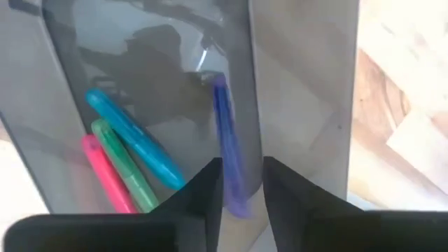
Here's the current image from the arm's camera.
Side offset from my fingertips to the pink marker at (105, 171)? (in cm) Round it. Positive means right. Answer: -9
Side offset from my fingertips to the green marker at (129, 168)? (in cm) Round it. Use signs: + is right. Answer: -7
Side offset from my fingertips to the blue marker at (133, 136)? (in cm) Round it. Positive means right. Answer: -7
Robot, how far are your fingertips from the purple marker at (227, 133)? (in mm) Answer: 67
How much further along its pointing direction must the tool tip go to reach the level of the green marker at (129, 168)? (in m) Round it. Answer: 0.04
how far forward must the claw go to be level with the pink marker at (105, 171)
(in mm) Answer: 36
